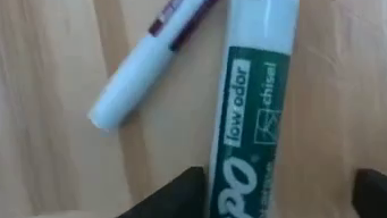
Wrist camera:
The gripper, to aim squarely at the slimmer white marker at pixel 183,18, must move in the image up.
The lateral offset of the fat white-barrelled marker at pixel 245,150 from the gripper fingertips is 11 millimeters to the left.
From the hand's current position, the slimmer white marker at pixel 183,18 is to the left.
